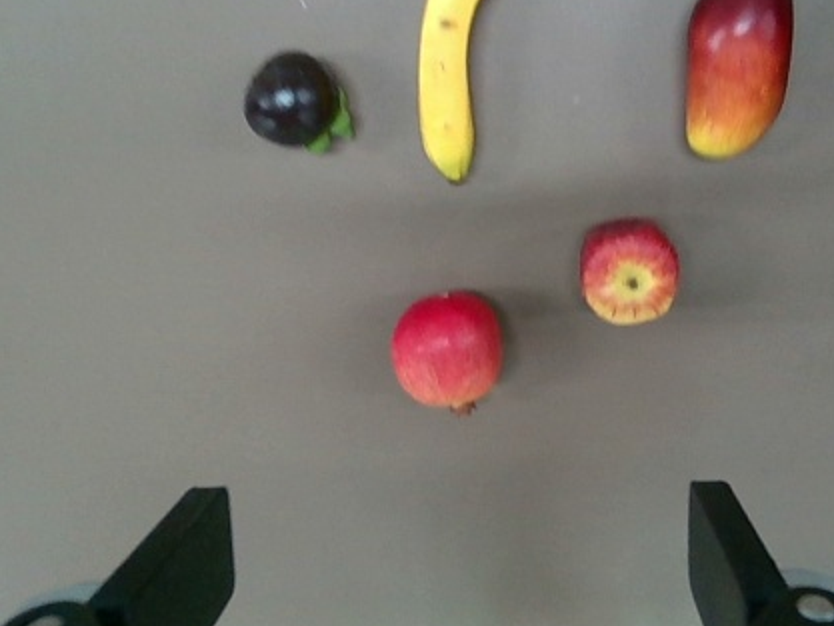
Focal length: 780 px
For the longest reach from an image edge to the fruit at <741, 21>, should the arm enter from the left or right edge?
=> left
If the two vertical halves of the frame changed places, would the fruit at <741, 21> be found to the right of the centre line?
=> no
